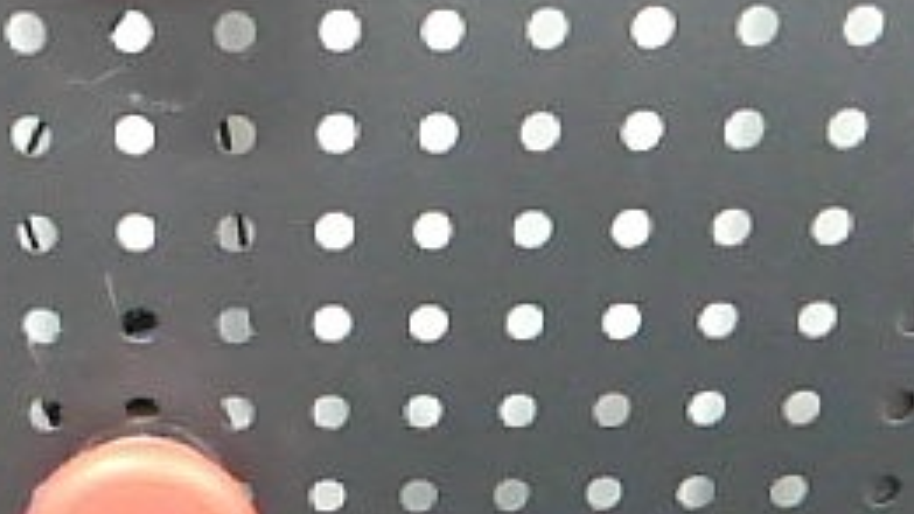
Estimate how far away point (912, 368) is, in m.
0.29
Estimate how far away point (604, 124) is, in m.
0.27
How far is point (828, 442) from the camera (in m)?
0.29
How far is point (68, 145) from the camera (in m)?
0.27
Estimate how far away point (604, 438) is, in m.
0.29
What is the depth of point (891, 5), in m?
0.26
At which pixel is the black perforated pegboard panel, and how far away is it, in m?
(754, 274), 0.279 m
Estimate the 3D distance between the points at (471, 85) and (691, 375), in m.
0.06
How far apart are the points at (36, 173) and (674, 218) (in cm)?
10.1
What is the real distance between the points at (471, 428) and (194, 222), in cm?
5.8
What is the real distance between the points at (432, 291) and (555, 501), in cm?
4.4
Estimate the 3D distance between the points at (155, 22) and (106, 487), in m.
0.07
